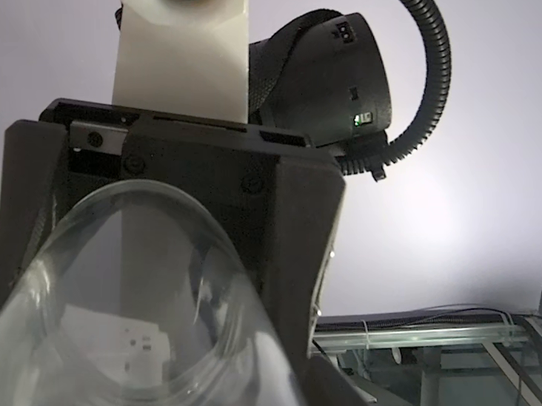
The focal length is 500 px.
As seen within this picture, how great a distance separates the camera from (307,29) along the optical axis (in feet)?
0.80

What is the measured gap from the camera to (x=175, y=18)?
0.15 metres

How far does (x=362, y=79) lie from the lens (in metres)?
0.24

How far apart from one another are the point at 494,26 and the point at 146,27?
0.73m

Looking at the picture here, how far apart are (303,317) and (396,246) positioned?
0.80 m

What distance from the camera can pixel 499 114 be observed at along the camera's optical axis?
0.83 m

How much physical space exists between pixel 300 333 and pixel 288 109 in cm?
13.2

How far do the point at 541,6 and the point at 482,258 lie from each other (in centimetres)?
37.6

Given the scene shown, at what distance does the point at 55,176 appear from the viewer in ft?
0.47

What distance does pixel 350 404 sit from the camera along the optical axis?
0.09 m

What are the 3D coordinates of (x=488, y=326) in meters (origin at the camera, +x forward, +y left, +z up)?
(0.988, -0.329, -0.173)

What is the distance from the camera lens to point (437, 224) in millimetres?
905

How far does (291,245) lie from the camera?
14.5cm

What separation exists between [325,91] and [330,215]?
0.10 m

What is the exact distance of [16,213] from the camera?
0.13 m

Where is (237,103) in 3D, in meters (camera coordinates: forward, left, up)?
(0.179, 0.012, 0.033)

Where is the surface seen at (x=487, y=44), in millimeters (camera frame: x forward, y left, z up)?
(779, -291, 214)
